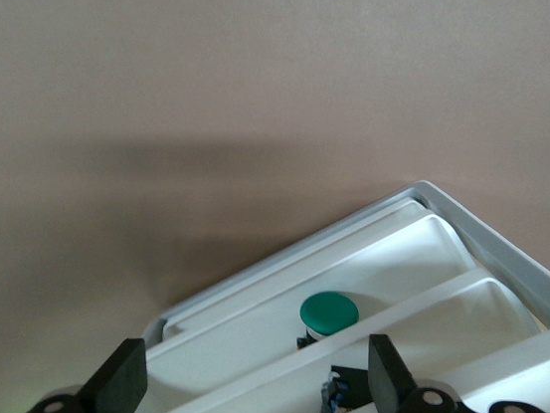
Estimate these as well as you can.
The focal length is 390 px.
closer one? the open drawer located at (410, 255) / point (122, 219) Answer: The open drawer located at (410, 255)
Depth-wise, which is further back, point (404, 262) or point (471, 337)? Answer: Point (404, 262)
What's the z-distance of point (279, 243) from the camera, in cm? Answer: 35.4 centimeters
